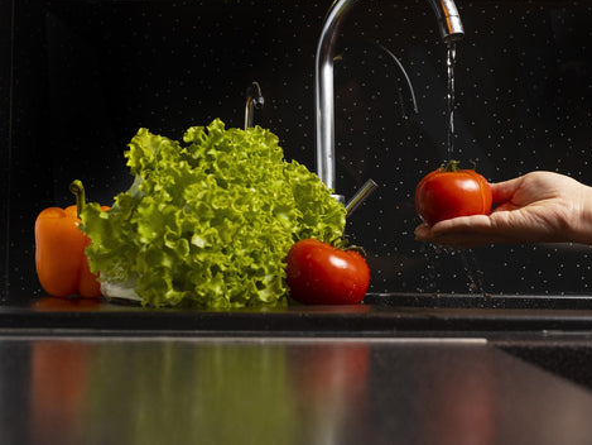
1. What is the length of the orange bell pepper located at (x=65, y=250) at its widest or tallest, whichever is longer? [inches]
Around 4.5 in
